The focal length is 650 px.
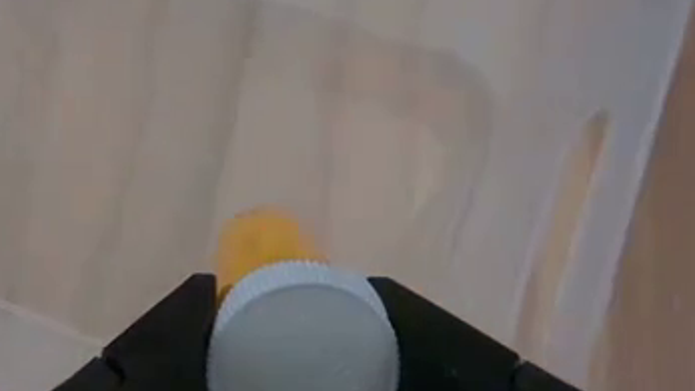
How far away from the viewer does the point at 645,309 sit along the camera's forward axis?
0.20 meters

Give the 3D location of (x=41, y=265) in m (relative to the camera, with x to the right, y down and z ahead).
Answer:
(-0.092, 0.021, 0.183)

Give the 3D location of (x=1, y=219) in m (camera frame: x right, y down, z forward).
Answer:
(-0.106, 0.007, 0.184)

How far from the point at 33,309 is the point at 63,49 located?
8.3 centimetres

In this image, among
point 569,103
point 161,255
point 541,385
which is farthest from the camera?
point 569,103

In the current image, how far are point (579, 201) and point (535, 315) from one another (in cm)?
3.6

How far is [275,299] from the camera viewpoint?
84 mm

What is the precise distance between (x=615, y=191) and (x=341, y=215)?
0.264 feet

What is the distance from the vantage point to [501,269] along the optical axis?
0.645 ft

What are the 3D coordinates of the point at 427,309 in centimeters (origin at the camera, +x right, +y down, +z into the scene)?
(1.1, 1.6, 9.4)

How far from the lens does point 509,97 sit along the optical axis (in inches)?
8.19

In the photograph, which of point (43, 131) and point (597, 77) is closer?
point (43, 131)

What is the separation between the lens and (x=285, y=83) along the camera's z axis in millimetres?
202

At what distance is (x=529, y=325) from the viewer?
194mm

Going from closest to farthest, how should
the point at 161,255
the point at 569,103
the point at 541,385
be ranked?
the point at 541,385 < the point at 161,255 < the point at 569,103

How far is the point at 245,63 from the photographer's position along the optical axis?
202 mm

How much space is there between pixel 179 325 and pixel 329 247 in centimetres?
11.2

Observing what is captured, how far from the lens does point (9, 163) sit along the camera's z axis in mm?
188

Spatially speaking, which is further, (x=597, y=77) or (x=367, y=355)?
(x=597, y=77)

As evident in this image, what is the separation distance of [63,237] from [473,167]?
125mm

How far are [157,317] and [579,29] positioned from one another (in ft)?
0.58

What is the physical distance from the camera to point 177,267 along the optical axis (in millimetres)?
187

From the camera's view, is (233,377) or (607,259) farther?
(607,259)
